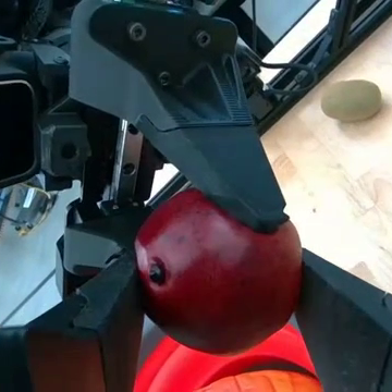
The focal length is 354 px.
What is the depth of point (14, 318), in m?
3.503
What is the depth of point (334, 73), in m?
0.527
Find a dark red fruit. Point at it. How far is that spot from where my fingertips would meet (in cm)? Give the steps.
Where the fingertips would meet: pixel (219, 261), depth ≈ 11.0 cm
Dark red fruit: pixel (216, 271), depth ≈ 8.2 cm
Forward = object depth - fingertip depth = 8.2 - 11.0 = -2.8 cm
Right of the fingertips ≈ -0.3 cm
Down from the fingertips ≈ -0.2 cm
Distance = sqrt(forward^2 + right^2 + down^2) = sqrt((-2.8)^2 + (-0.3)^2 + (-0.2)^2) = 2.8 cm
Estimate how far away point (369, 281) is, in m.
0.353
